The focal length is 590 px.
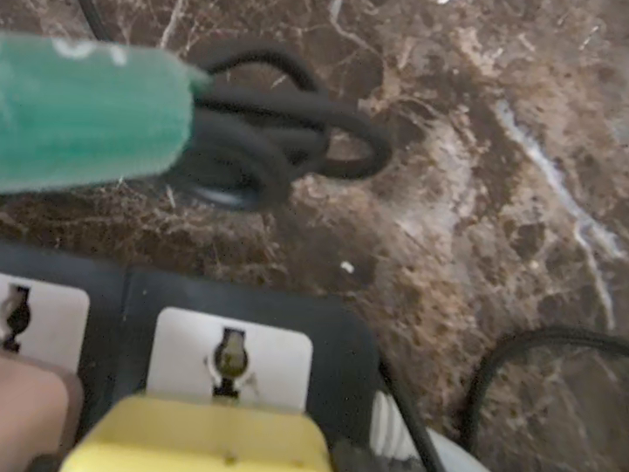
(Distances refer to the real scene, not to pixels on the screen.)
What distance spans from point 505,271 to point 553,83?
5.0 centimetres

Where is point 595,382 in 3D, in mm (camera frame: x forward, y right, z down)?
(169, 67, 32)

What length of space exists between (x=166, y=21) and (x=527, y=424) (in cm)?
13.7

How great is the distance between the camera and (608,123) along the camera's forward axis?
0.173 meters

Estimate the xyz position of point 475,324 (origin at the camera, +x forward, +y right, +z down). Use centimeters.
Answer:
(16.6, 3.9, 2.0)

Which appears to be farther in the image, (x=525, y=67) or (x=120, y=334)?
(x=525, y=67)

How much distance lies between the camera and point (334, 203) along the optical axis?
0.164 meters

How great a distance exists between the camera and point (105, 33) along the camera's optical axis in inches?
6.08

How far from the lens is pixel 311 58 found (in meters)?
0.165

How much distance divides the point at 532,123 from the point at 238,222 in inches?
3.27

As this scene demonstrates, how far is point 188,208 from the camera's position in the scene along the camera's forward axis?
15.9 cm

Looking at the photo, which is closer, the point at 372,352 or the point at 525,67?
the point at 372,352

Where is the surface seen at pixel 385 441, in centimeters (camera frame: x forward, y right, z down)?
(14.7, 1.4, 4.2)

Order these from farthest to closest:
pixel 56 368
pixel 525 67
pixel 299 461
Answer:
pixel 525 67, pixel 56 368, pixel 299 461

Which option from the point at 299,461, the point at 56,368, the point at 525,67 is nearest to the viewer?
the point at 299,461

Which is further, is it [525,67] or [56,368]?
[525,67]

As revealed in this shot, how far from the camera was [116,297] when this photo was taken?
0.127 meters

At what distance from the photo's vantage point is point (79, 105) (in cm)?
5.9

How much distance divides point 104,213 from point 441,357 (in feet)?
0.313

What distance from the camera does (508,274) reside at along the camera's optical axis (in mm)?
168

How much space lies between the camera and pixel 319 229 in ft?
0.535

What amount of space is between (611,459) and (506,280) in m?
0.045

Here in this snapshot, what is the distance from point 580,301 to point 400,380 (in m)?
0.050
